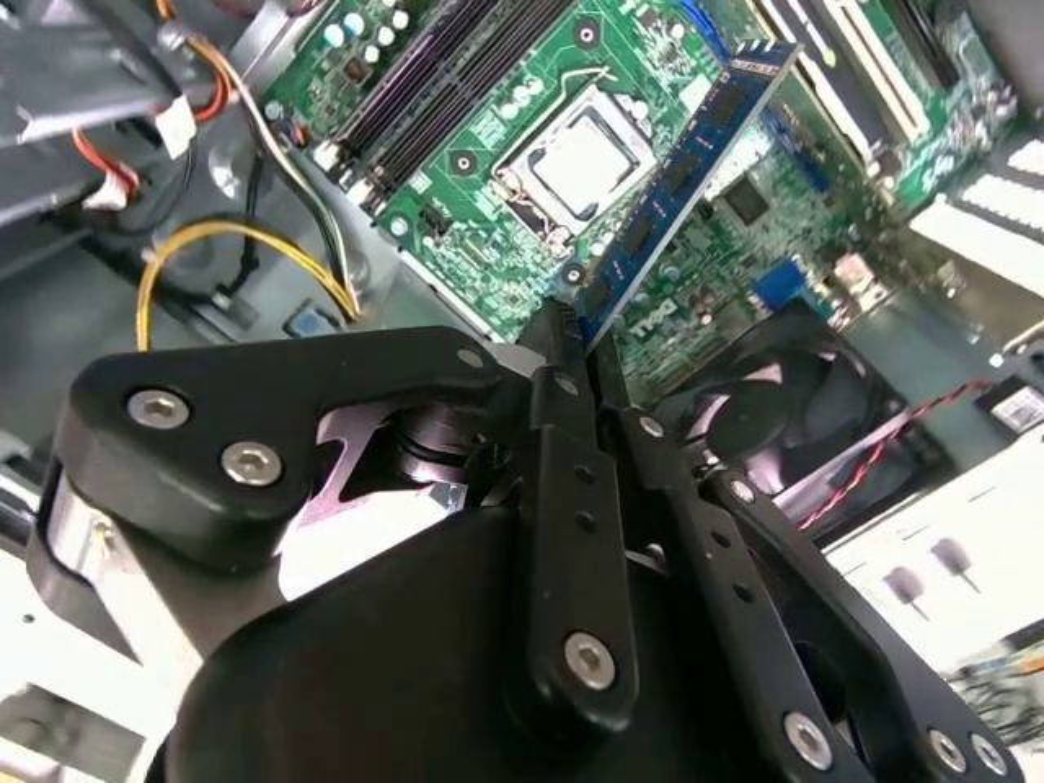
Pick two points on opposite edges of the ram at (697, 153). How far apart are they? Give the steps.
Actual size ≈ 7.6 cm
Opposite edges: (583, 326), (772, 43)
Size in the image = √((772 − 583)² + (326 − 43)²) = 340 px
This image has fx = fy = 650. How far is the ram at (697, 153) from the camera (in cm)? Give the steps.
Depth = focal length × actual size ÷ size in the image = 650 × 7.6 ÷ 340 = 14.5 cm
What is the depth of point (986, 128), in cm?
28.6
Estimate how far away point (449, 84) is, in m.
0.27
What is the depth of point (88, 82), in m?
0.19
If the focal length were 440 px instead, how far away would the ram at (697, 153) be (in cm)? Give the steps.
Depth = focal length × actual size ÷ size in the image = 440 × 7.6 ÷ 340 = 9.8 cm
